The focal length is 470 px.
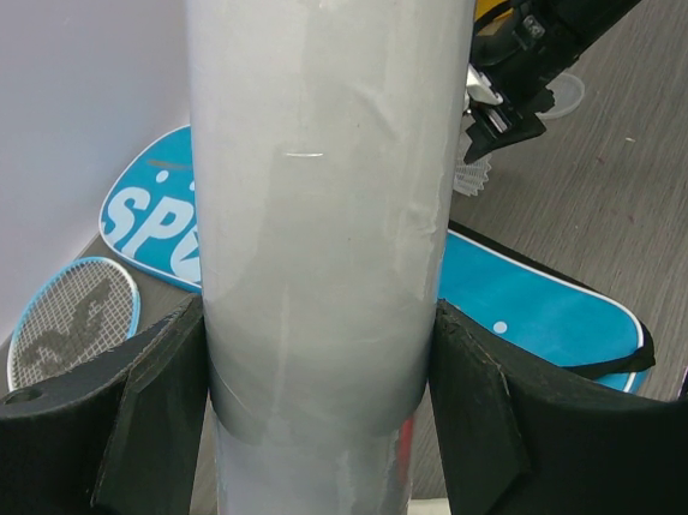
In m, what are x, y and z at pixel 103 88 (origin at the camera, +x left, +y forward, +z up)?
(0.346, 0.660, 0.244)

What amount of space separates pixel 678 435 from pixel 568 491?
2.3 centimetres

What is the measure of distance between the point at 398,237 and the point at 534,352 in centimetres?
30.2

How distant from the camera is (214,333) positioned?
114 millimetres

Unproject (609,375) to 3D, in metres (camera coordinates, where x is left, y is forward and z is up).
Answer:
(-0.185, 0.333, -0.082)

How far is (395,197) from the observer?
0.095 meters

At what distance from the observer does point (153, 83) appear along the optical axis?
714mm

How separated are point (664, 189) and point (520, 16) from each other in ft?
0.699

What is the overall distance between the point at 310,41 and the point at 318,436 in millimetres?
85

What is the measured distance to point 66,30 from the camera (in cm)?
60.2

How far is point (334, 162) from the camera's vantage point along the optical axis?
89 millimetres

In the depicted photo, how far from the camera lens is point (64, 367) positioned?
55.1 cm

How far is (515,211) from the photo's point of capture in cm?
45.5

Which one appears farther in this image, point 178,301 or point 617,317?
point 178,301

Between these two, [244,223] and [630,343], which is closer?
[244,223]

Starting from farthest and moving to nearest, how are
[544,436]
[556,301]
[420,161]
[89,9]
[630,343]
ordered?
1. [89,9]
2. [556,301]
3. [630,343]
4. [420,161]
5. [544,436]

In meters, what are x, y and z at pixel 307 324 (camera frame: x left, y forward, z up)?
(0.008, 0.100, -0.014)

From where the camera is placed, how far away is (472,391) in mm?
99

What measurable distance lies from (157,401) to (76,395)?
2.3 centimetres

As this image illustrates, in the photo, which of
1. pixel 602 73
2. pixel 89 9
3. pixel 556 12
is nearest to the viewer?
pixel 556 12

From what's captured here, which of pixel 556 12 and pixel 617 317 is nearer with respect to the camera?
pixel 556 12

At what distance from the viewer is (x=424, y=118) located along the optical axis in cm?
9.2

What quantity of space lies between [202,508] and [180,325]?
1.191 feet
